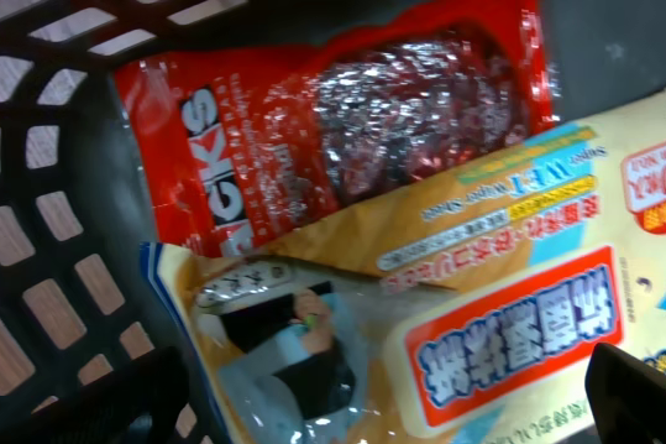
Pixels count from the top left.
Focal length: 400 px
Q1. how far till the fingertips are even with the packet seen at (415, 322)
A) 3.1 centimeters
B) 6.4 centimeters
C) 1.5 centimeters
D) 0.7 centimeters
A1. A) 3.1 centimeters

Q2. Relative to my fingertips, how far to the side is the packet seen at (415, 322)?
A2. 1.0 centimeters to the right

